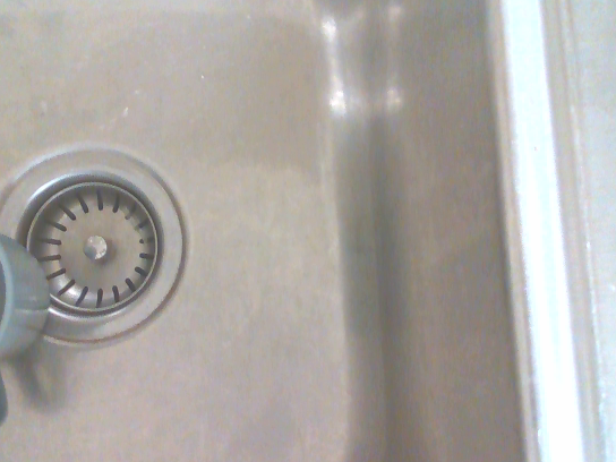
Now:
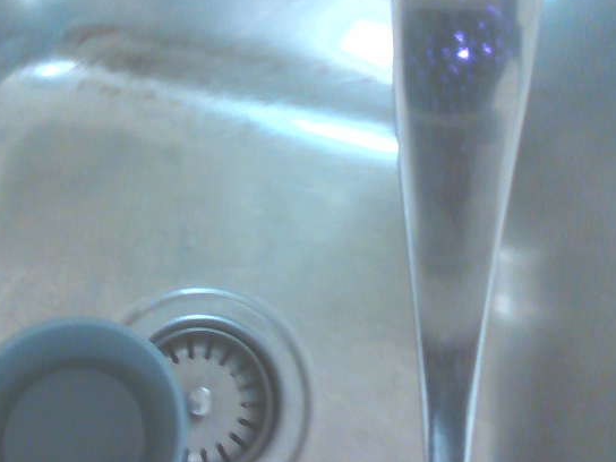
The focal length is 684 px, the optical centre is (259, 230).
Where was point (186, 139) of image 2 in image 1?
[13, 7]
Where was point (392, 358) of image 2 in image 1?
[255, 168]
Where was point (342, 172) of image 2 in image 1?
out of view
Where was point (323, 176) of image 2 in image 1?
[155, 6]
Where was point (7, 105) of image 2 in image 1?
out of view
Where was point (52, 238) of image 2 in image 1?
out of view
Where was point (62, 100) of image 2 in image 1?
out of view
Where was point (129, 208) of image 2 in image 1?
out of view
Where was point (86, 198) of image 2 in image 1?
out of view
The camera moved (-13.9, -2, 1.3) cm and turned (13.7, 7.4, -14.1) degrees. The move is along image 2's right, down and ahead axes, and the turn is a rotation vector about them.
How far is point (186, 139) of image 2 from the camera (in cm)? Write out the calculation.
In image 1: (13, 7)
Lens distortion: small
With the camera's turn undone = (13, 7) rotated by (-13.7, -7.4, 14.1) degrees = (-31, 107)
Shift in x = -31 - 186 = -217 px
Pixels from centre = -31 - 259 = -290 px
Depth = (focal length * move right - pixels from centre * move ahead) / shift = (684 * (-13.9) - (-290) * 1.3) / (-217) = (-9507.6 - (-377)) / (-217) = -9130.6 / (-217) = 42.1 cm
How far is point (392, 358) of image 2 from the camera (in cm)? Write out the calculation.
In image 1: (255, 168)
Lens distortion: small
With the camera's turn undone = (255, 168) rotated by (-13.7, -7.4, 14.1) degrees = (161, 321)
Shift in x = 161 - 392 = -231 px
Pixels from centre = 161 - 259 = -98 px
Depth = (focal length * move right - pixels from centre * move ahead) / shift = (684 * (-13.9) - (-98) * 1.3) / (-231) = (-9507.6 - (-127.4)) / (-231) = -9380.2 / (-231) = 40.6 cm
